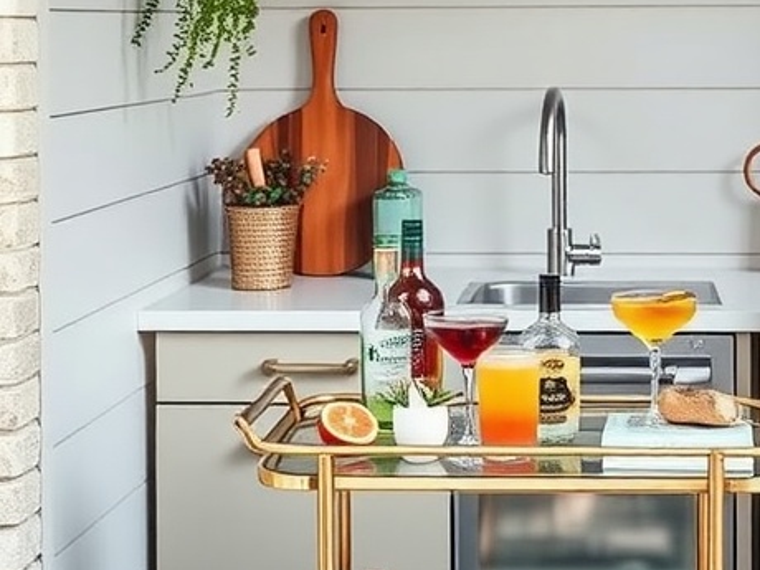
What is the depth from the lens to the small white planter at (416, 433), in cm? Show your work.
Opposite edges: (419, 401), (419, 465)
Physical size across the view ≈ 8.7 cm
Size in pixels = 465 − 401 = 64 px
Focal length ≈ 2090 px
Depth = focal length × physical size ÷ size in pixels = 2090 × 8.7 ÷ 64 = 284.1 cm
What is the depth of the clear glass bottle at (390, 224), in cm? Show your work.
Opposite edges: (400, 168), (395, 275)
Physical size across the view ≈ 22.8 cm
Size in pixels = √((400 − 395)² + (275 − 168)²) = 107 px
Depth = focal length × physical size ÷ size in pixels = 2090 × 22.8 ÷ 107 = 445.3 cm
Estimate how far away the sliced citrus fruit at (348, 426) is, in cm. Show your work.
Opposite edges: (317, 423), (378, 423)
Physical size across the view ≈ 8.3 cm
Size in pixels = 378 − 317 = 61 px
Depth = focal length × physical size ÷ size in pixels = 2090 × 8.3 ÷ 61 = 284.4 cm
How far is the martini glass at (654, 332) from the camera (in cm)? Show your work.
Opposite edges: (623, 293), (663, 420)
Physical size across the view ≈ 18.9 cm
Size in pixels = √((663 − 623)² + (420 − 293)²) = 133 px
Depth = focal length × physical size ÷ size in pixels = 2090 × 18.9 ÷ 133 = 297.0 cm
